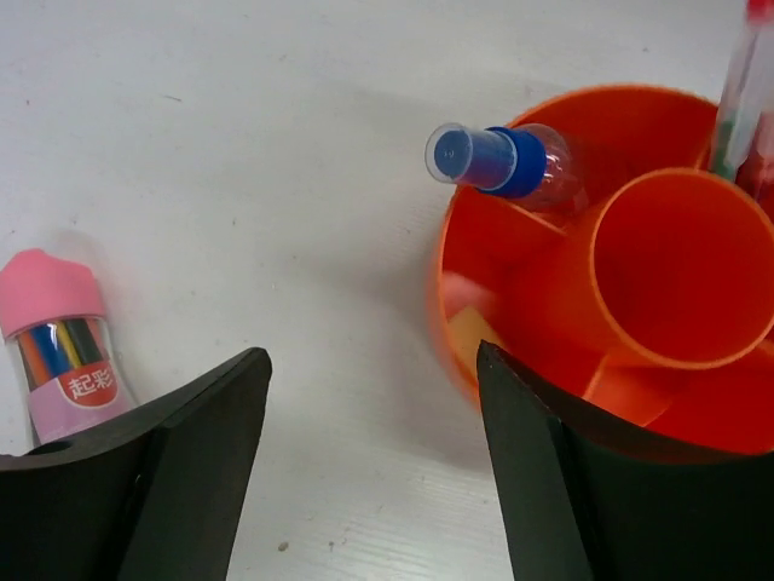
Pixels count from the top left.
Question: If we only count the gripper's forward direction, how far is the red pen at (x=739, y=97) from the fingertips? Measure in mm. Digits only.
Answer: 75

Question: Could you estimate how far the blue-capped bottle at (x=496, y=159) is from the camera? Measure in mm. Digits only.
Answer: 141

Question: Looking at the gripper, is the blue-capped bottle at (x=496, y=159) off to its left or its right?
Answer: right

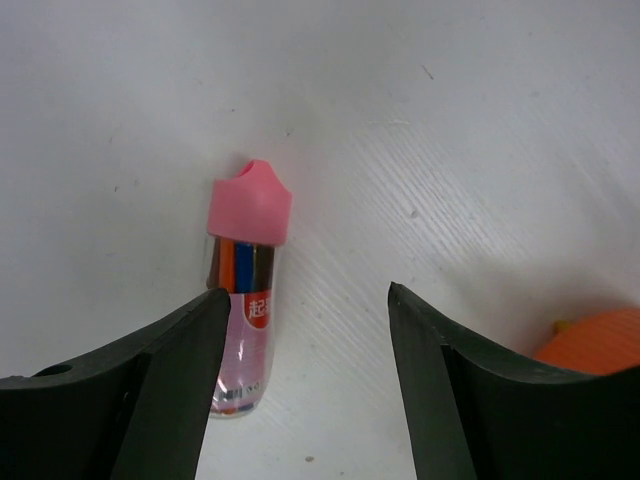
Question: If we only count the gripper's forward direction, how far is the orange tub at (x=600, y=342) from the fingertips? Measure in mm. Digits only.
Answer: 13

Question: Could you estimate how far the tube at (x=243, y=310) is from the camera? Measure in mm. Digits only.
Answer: 195

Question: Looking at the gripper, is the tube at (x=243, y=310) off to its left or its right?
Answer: left

